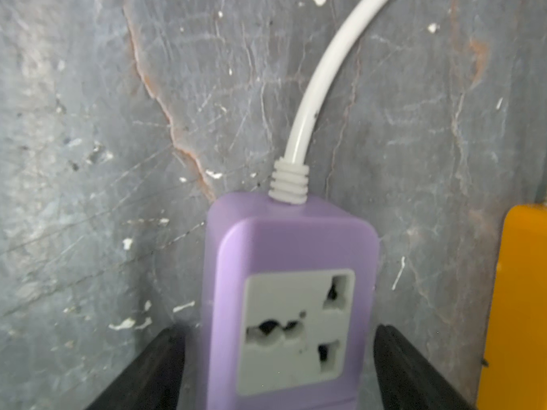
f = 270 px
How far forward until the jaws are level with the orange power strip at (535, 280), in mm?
Around 35 millimetres to go.
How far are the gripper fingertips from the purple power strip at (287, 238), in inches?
My estimate: 1.7 inches.
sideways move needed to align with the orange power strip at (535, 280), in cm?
My estimate is 12.7 centimetres right.
